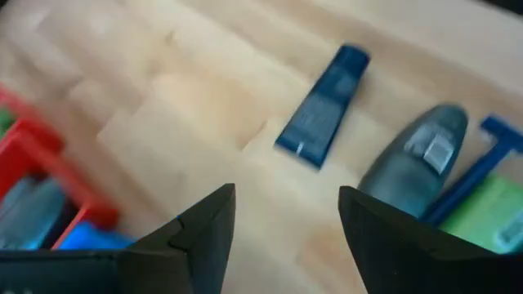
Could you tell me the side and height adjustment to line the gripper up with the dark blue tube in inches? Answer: Right: 1.6 in; up: 0.2 in
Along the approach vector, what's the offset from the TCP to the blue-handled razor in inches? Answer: 3.9 in
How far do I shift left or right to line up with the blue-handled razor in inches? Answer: Right: 6.7 in
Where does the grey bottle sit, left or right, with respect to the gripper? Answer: Right
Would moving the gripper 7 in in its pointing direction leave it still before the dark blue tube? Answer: No
